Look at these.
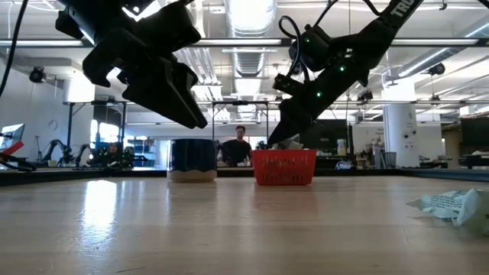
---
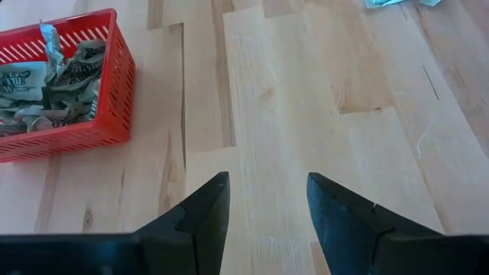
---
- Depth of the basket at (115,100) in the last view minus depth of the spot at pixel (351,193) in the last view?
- The basket at (115,100) in the last view sits 111 mm further back.
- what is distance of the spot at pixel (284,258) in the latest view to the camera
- It's roughly 167 mm from the lens.
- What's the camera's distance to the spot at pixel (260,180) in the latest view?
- It's about 190 mm away.
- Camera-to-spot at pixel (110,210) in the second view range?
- I'd say 198 mm.
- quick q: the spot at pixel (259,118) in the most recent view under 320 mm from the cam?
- Yes.
